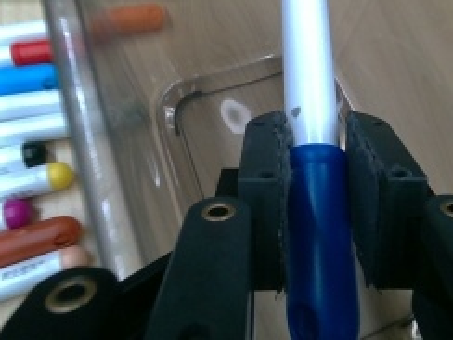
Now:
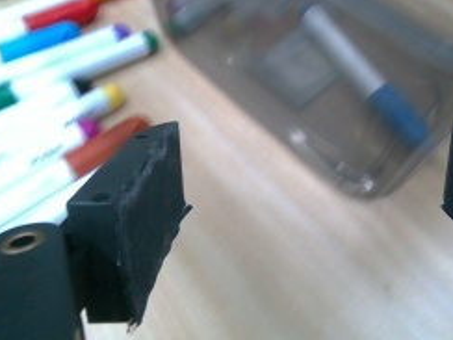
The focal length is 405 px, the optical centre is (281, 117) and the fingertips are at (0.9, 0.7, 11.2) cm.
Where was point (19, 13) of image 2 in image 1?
[12, 38]
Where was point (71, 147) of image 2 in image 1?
out of view
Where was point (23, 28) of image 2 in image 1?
[9, 60]
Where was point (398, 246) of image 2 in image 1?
out of view
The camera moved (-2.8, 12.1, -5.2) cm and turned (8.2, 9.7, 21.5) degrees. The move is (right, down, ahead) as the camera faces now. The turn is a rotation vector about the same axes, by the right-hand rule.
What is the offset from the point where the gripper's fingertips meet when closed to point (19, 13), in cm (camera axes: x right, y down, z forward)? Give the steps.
Match in image 1: (12, 38)
Lens distortion: small
Without the rotation = (12, 38) rotated by (-8.2, -9.7, -21.5) degrees = (-100, 221)
Shift in y = 221 − 13 = 208 px
Pixels from centre = 221 − 117 = 104 px
Depth = (focal length × move down − pixels from centre × move ahead) / shift = (405 × 12.1 − 104 × (-5.2)) / 208 = (4900.5 − (-540.8)) / 208 = 5441.3 / 208 = 26.2 cm
Right of the camera ≈ -17.1 cm
Down from the camera ≈ -6.7 cm
Offset = (right, down, depth) − fingertips = (-17.1, -6.7, 26.2) − (0.9, 0.7, 11.2) = (-18.0, -7.4, 15.0) cm
Would the fingertips close on that exact spot? no
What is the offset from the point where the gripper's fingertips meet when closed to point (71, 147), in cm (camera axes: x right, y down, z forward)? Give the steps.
Match in image 1: out of view, so can't triangulate
Depth ≈ 21.1 cm
Right of the camera = (x − centre x) × depth / focal length = (71 − 281) × 21.1 / 405 = -10.9 cm
Down from the camera = (y − centre y) × depth / focal length = (147 − 117) × 21.1 / 405 = 1.6 cm
Offset = (right, down, depth) − fingertips = (-10.9, 1.6, 21.1) − (0.9, 0.7, 11.2) = (-11.8, 0.9, 9.9) cm
Would the fingertips close on that exact spot? no
